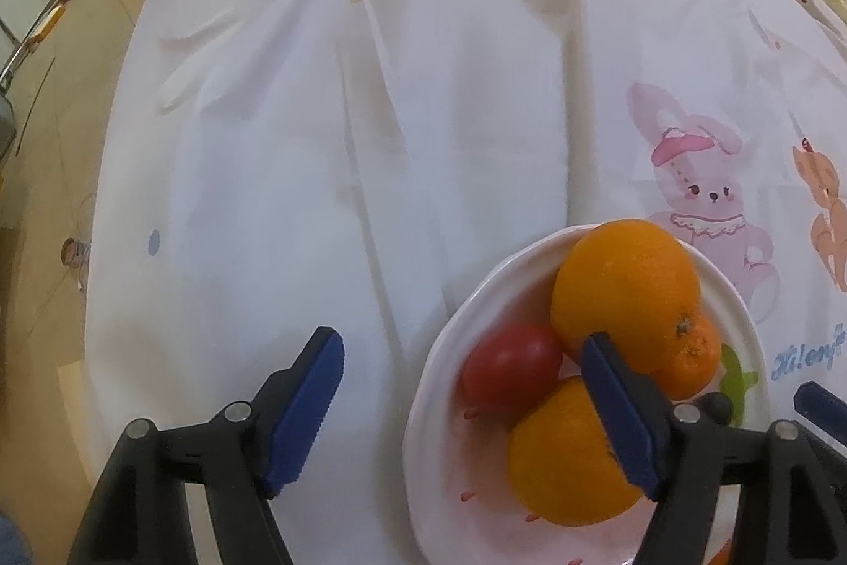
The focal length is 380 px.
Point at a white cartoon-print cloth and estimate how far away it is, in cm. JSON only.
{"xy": [397, 87], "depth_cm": 17.3}
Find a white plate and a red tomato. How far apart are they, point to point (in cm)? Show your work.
White plate: at (434, 384), depth ≈ 13.0 cm
Red tomato: at (512, 372), depth ≈ 12.7 cm
Gap in the image plane ≈ 2.8 cm
Depth gap = 13.0 - 12.7 = 0.3 cm
Straight-line distance = sqrt(gap in the image plane^2 + depth gap^2) = sqrt(2.8^2 + 0.3^2) = 2.8 cm
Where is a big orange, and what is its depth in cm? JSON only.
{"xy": [626, 294], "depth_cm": 11.9}
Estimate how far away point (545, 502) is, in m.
0.110
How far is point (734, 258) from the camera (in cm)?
18.6
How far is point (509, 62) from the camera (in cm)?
19.2
